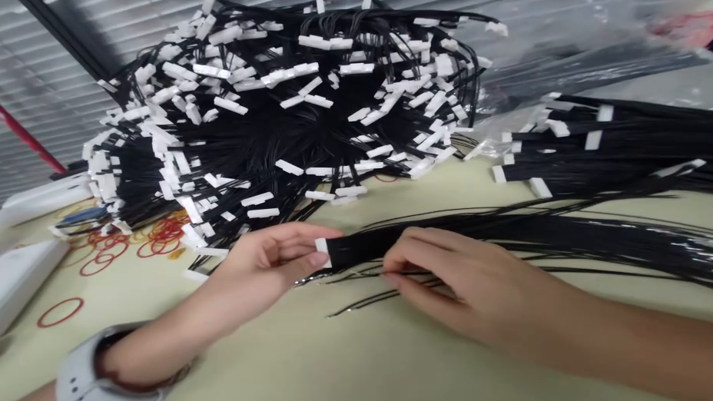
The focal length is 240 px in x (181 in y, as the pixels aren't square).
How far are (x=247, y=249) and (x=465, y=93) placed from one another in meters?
0.407

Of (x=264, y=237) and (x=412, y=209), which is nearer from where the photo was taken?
(x=264, y=237)

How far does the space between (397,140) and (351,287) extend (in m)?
0.207

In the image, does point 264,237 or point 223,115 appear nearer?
point 264,237

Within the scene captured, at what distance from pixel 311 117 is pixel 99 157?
0.977ft

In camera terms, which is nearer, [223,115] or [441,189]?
[223,115]

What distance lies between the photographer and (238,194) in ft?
0.779

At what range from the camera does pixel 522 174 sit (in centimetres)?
29.3

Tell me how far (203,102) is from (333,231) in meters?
0.240

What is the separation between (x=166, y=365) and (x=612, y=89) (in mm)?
573

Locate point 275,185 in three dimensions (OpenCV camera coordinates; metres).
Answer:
(-0.090, -0.022, 0.257)

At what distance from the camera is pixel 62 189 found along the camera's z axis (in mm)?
370

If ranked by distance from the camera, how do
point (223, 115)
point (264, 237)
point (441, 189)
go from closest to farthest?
point (264, 237), point (223, 115), point (441, 189)

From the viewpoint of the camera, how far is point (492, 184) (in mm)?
294

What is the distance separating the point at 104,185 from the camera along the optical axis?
11.21 inches

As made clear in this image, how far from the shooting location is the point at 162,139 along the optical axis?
0.658 ft

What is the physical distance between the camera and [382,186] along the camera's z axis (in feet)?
1.032

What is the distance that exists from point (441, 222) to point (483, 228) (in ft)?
0.109

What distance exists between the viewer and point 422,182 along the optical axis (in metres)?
0.314

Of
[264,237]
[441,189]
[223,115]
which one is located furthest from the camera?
[441,189]

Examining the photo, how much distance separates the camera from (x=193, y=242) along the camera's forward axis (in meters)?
0.209

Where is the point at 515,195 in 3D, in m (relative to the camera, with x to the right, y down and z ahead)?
(0.159, -0.007, 0.275)

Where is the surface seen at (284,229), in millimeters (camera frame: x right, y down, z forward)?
(-56, 30, 182)
